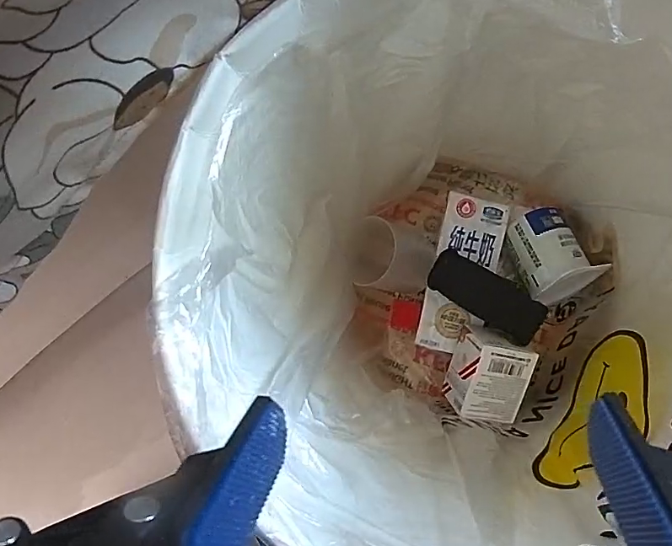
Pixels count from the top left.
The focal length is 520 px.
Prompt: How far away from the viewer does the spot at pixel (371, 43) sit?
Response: 0.185 metres

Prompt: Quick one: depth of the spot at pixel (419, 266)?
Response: 0.372 metres

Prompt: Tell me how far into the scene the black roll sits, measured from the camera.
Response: 0.350 metres

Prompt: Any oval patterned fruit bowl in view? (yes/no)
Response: no

